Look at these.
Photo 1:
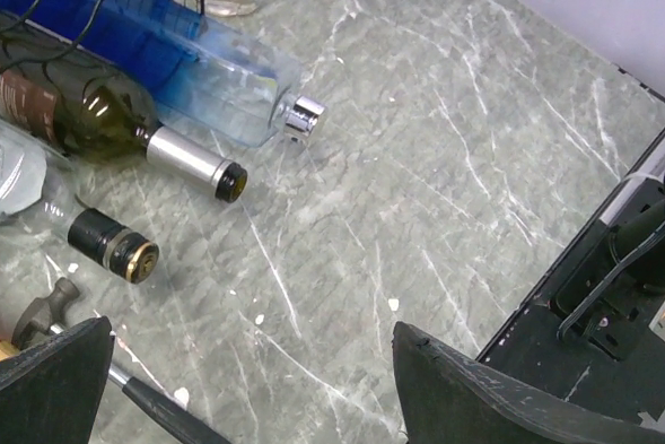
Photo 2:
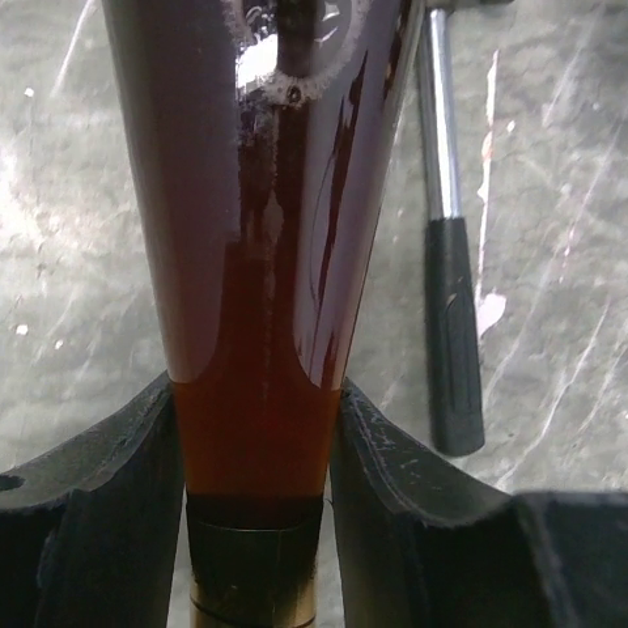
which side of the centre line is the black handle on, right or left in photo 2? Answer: Right
